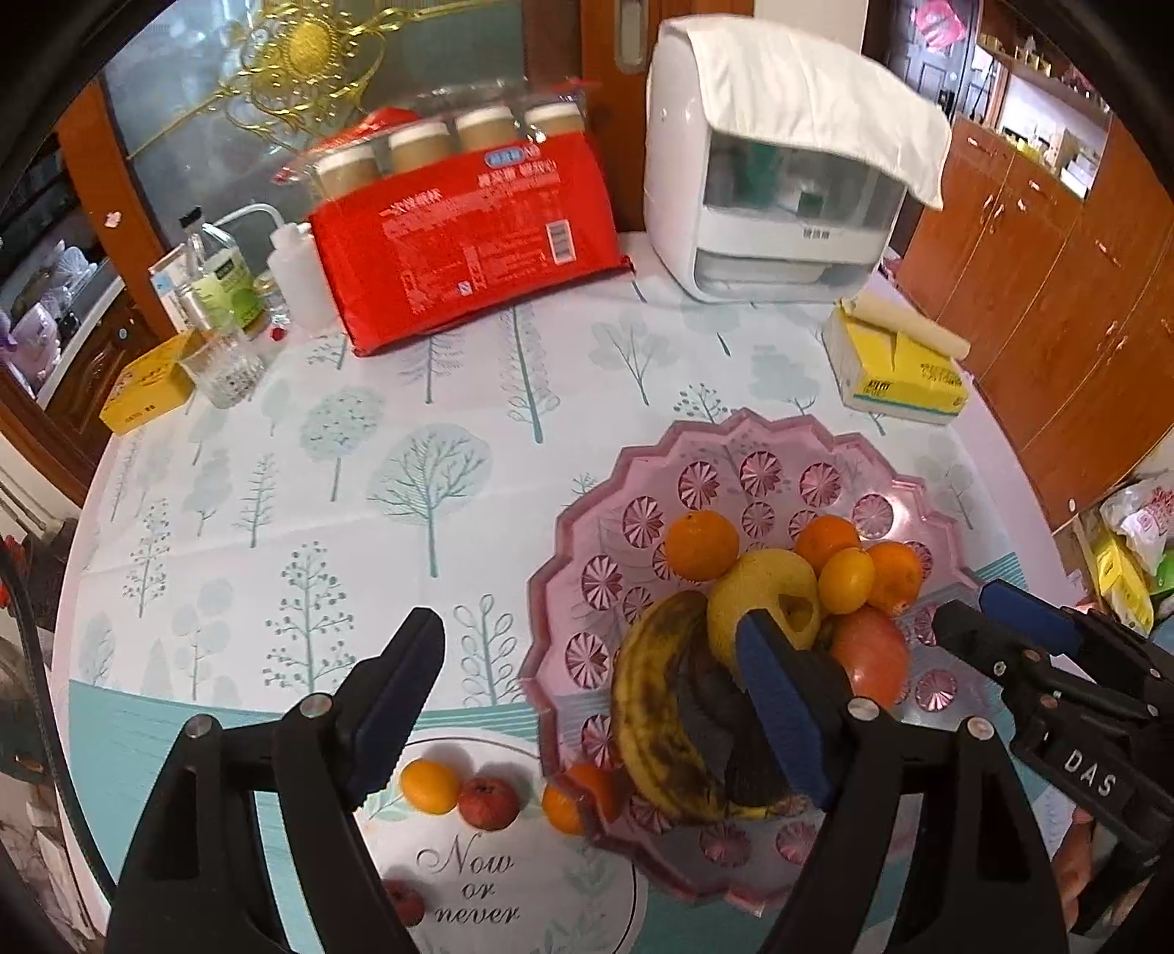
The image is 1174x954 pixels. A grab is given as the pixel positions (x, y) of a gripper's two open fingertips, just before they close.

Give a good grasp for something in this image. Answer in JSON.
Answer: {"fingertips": [[456, 834], [473, 754]]}

